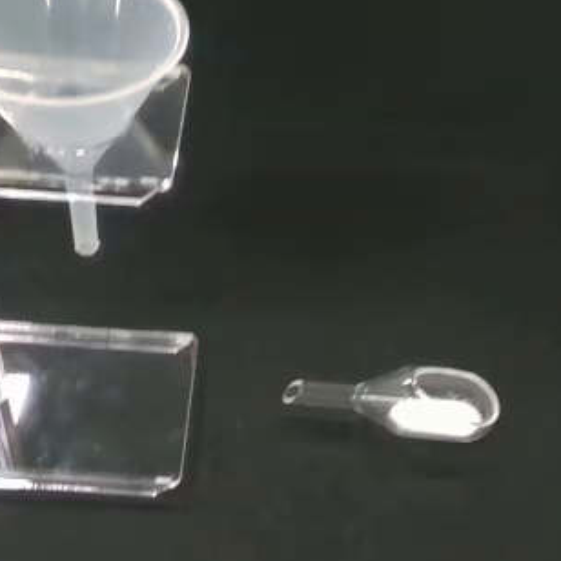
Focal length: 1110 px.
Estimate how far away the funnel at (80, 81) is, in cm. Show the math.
True size ≈ 7.4 cm
Edge pixels: (15, 129), (182, 9)
Size in pixels = √((182 - 15)² + (129 - 9)²) = 206 px
Distance = focal length × true size / size in pixels = 1110 × 7.4 / 206 = 39.9 cm
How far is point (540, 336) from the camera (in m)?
0.602
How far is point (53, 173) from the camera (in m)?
0.406
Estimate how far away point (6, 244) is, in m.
0.637
